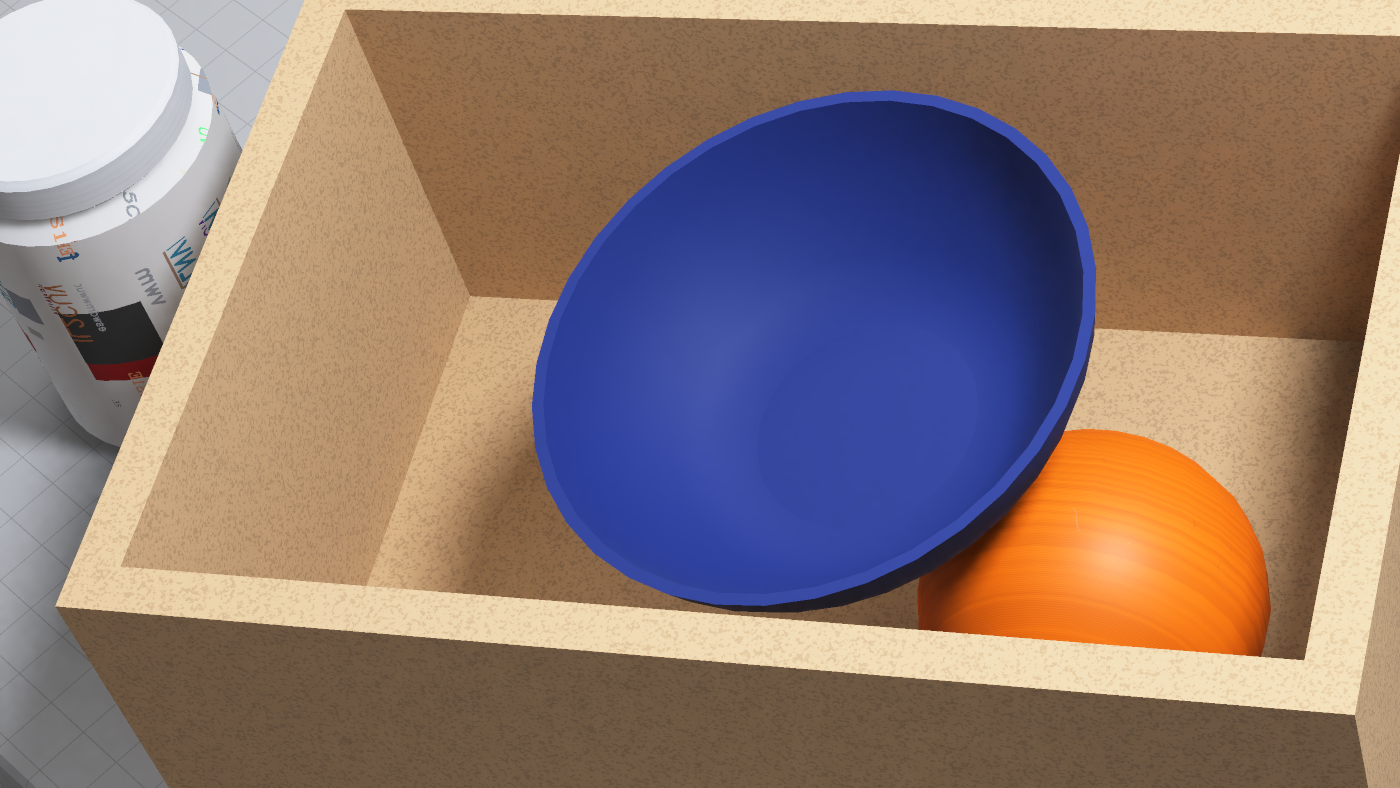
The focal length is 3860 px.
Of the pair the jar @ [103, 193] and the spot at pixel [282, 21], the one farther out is the spot at pixel [282, 21].
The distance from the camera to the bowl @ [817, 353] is 939 mm.
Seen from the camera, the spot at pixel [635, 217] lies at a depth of 934 mm.
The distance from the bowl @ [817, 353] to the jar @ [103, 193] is 194 mm.
